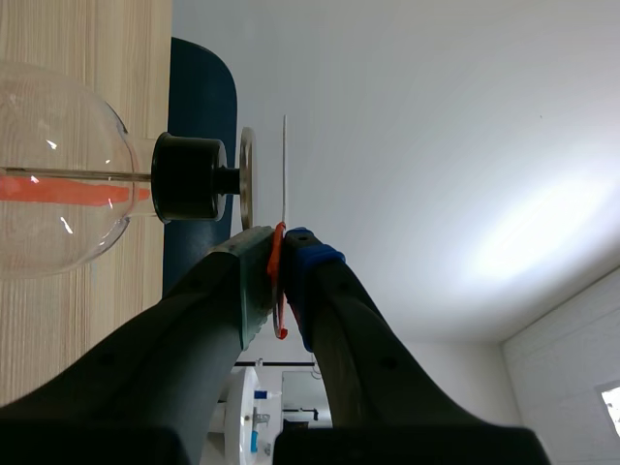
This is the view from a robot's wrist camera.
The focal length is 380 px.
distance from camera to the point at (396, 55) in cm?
Approx. 93.6 cm.
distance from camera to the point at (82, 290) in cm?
Approx. 31.6 cm.
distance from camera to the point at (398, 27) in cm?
Approx. 88.2 cm.
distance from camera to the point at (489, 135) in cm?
Approx. 113.6 cm.
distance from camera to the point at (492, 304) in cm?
Approx. 207.3 cm.
